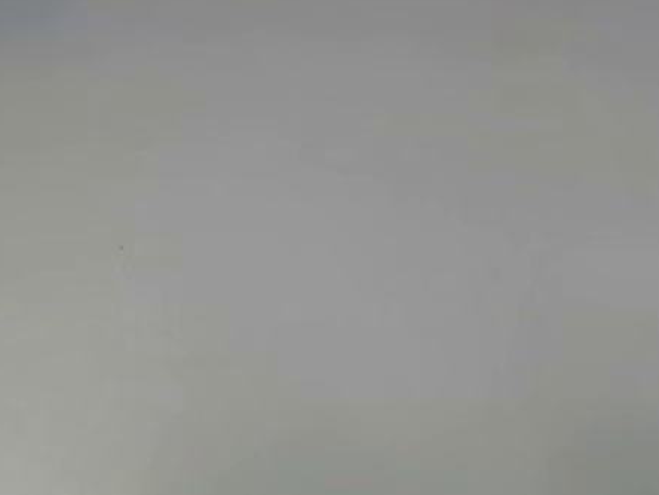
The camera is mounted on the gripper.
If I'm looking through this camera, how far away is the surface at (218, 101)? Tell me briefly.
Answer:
Maybe 380 millimeters.
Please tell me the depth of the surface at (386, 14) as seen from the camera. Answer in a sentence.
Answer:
It's 439 millimeters away.
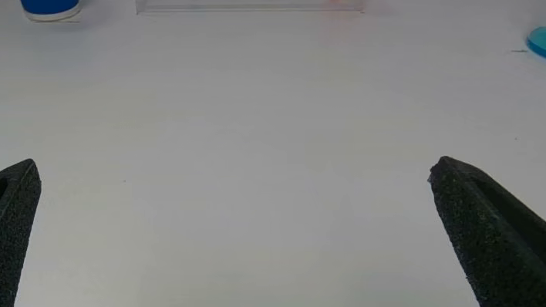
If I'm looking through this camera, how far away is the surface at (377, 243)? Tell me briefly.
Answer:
Maybe 278 millimeters.
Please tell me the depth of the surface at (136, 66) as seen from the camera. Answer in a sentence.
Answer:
It's 425 millimeters away.
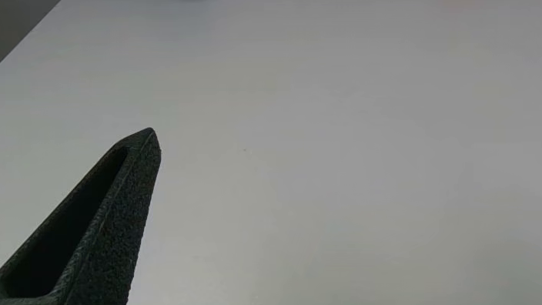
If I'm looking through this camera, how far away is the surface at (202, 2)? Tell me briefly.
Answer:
Maybe 501 millimeters.
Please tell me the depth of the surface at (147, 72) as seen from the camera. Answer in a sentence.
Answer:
It's 405 millimeters away.
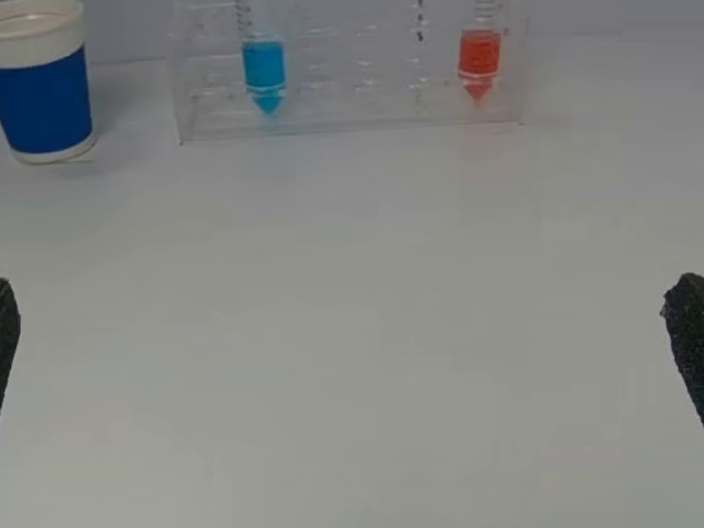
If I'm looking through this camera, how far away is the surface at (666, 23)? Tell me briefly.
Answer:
Maybe 737 millimeters.
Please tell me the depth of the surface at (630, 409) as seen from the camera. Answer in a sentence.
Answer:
It's 340 millimeters away.
